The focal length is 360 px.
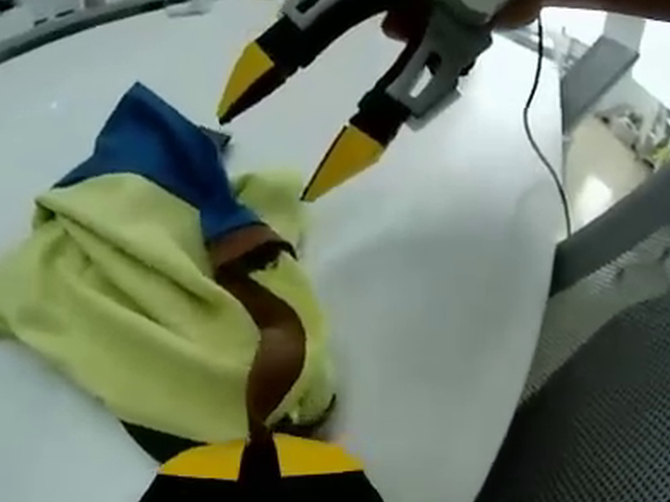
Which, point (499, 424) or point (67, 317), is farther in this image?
point (499, 424)

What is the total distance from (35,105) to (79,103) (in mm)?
96

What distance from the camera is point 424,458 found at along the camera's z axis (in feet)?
0.515

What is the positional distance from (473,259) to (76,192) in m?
0.276

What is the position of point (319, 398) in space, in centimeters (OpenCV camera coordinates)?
(-0.5, 6.3, 14.7)

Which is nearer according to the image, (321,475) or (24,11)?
(321,475)

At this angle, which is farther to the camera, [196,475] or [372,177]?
[372,177]

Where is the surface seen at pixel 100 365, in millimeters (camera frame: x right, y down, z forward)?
(-108, 54, 139)

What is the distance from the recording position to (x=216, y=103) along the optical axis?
0.379m

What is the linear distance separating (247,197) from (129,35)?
75.1cm

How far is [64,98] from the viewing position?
1.239ft

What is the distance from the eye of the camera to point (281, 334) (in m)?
0.160

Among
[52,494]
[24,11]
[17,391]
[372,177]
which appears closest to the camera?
[52,494]

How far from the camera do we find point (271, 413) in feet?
0.400

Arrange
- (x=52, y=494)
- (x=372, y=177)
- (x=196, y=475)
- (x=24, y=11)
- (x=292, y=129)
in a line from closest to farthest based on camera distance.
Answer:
(x=196, y=475), (x=52, y=494), (x=372, y=177), (x=292, y=129), (x=24, y=11)

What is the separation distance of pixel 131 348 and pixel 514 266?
27.0 cm

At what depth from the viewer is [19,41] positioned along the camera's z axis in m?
1.135

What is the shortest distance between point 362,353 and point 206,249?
103mm

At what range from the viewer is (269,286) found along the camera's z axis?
0.187m

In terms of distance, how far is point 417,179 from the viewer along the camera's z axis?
32.4 cm

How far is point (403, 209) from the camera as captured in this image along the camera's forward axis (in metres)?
0.287

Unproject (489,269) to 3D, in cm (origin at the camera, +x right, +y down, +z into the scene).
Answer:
(11.7, 1.3, 25.8)

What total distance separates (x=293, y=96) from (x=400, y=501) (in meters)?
0.417
